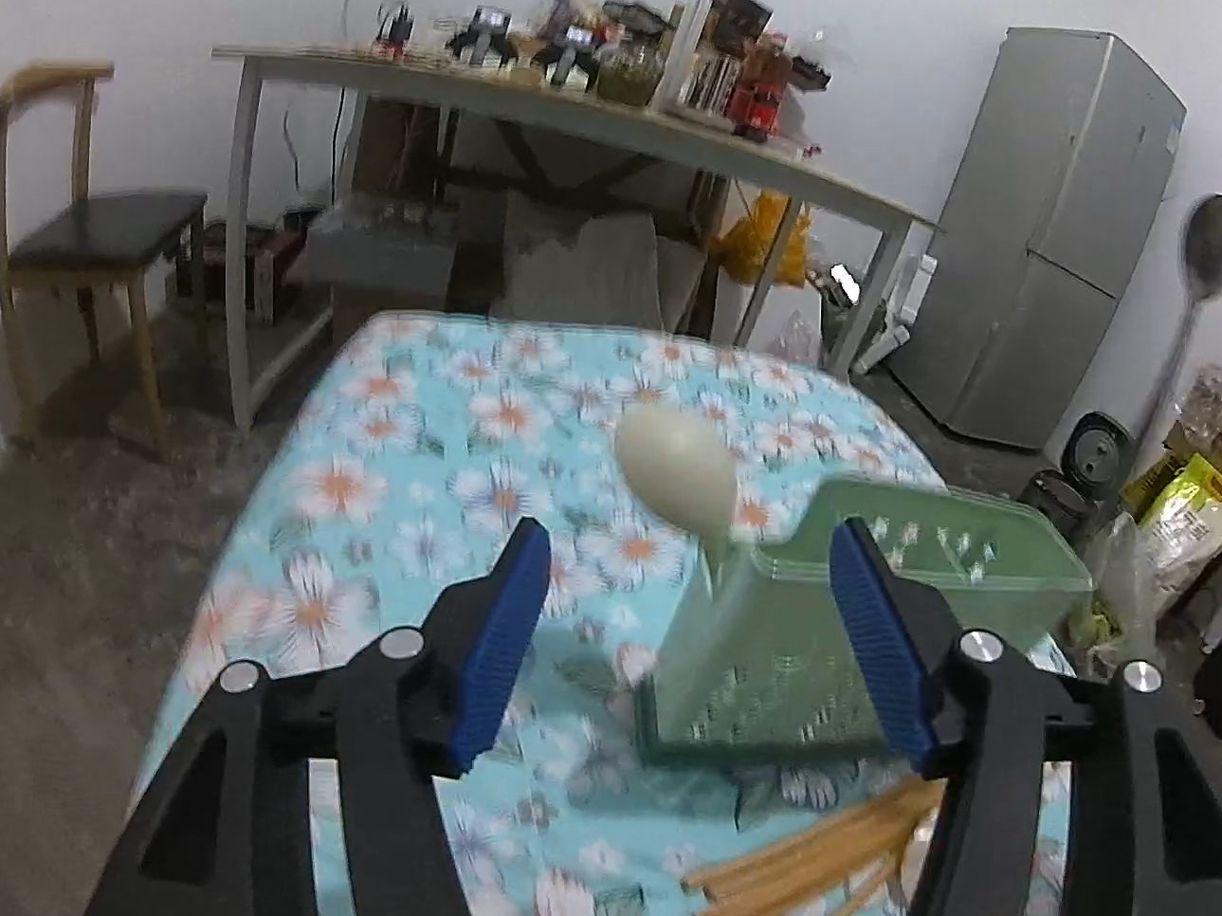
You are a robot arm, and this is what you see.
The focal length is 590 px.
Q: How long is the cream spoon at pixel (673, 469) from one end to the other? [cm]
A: 5.9 centimeters.
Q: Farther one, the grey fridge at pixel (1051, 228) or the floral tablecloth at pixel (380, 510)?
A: The grey fridge.
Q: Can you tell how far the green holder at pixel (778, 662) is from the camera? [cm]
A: 19.1 centimeters.
